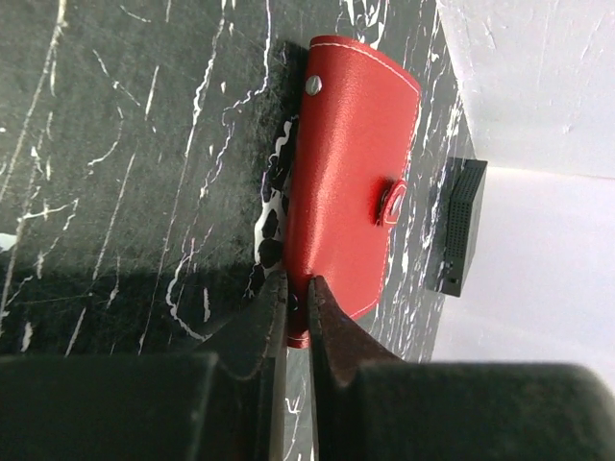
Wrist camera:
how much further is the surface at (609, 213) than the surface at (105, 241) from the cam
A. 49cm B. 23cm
A. 49cm
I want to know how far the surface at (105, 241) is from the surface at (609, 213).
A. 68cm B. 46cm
A. 68cm
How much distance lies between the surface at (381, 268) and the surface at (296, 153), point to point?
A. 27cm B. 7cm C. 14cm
B. 7cm
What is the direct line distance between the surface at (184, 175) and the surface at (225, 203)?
2cm
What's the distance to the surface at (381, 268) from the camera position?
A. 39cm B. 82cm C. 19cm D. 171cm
C. 19cm
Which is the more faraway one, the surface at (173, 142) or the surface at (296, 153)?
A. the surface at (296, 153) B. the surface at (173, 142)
A. the surface at (296, 153)
